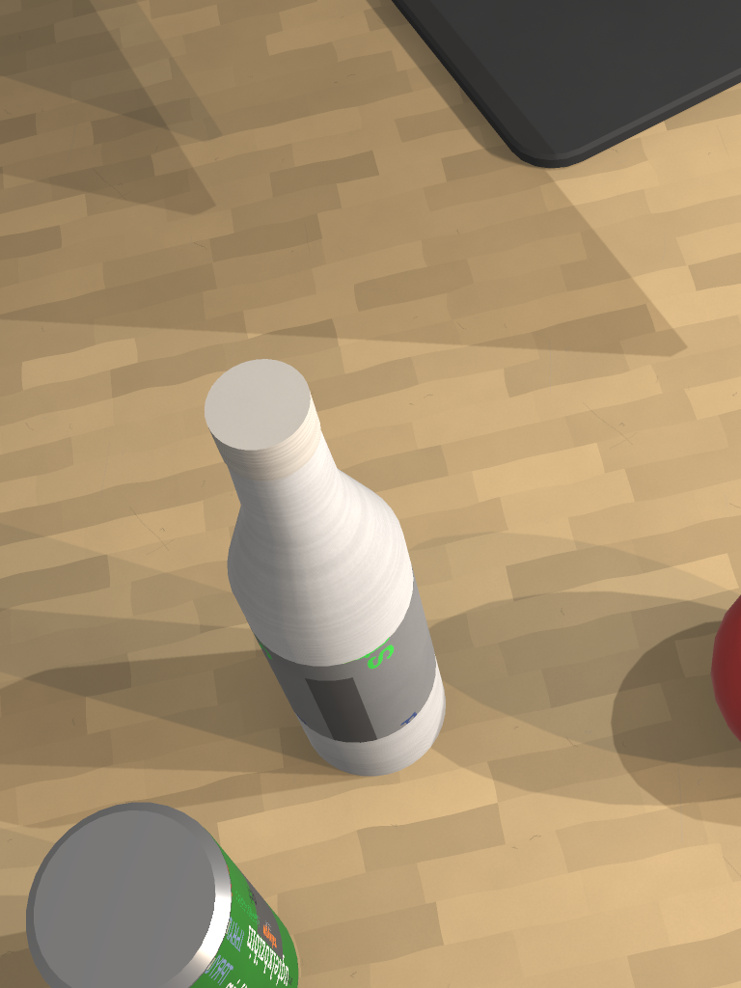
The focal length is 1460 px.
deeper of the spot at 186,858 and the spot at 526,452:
the spot at 526,452
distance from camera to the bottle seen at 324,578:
45 cm
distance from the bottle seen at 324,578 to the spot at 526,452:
22 cm
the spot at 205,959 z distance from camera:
44 cm
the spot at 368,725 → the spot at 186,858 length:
10 cm
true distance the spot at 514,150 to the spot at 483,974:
40 cm
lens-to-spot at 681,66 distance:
74 cm
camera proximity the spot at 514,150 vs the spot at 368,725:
the spot at 368,725
